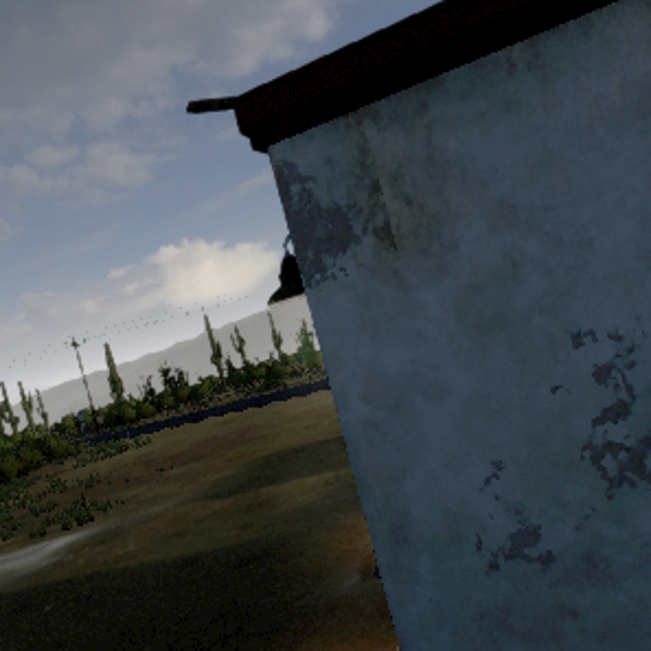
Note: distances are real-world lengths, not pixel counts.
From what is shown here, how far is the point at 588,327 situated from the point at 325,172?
1391 mm

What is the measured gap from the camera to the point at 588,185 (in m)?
3.13

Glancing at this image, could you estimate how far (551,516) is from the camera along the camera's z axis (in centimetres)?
327

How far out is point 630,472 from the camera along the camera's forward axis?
3.16 m

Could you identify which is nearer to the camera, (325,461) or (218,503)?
(218,503)

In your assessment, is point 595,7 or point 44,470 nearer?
point 595,7

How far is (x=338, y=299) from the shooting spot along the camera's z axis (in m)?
3.51

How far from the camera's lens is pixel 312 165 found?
350cm

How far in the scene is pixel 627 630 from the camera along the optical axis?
3207 millimetres

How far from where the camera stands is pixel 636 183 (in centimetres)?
307

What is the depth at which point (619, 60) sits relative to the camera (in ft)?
10.0

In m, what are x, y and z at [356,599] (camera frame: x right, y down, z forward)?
(0.35, 3.22, 8.12)

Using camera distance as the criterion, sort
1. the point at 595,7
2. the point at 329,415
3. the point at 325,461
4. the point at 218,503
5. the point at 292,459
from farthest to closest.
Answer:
the point at 329,415
the point at 292,459
the point at 325,461
the point at 218,503
the point at 595,7

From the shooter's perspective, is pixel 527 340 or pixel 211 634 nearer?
pixel 527 340

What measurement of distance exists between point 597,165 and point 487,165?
43cm

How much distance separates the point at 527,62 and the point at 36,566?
15896mm

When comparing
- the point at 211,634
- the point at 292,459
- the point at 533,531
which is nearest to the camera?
the point at 533,531

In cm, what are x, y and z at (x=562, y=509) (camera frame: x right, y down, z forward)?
(105, 84, 326)

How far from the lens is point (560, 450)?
324cm

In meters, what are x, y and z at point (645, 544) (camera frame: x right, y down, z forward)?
(1.37, 0.96, 3.16)

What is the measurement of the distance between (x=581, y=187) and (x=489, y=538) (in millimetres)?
1622

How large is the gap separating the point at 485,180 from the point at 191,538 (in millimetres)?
12504

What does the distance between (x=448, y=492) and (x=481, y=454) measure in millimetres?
246
